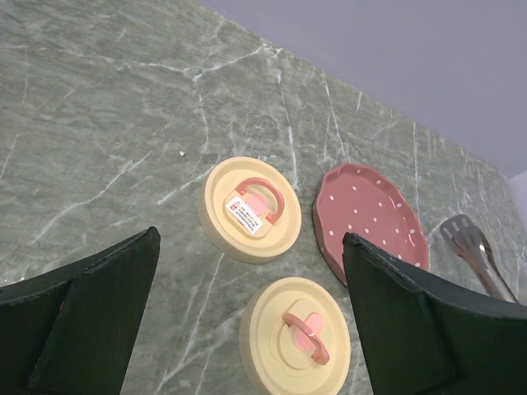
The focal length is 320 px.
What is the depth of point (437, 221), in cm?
54.3
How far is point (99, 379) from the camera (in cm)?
9.8
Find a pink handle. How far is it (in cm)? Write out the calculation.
Pixel: (321, 355)
Edges: (289, 312), (326, 362)
Size in pixels = √((326 - 289)² + (362 - 312)²) = 62 px
Actual size ≈ 5.2 cm
Depth = focal length · actual size / size in pixels = 320 · 5.2 / 62 = 26.8 cm
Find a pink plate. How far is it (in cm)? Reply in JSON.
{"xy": [357, 202], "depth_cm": 44.1}
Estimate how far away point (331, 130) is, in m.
0.500
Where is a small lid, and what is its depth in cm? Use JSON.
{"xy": [297, 353], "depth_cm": 29.0}
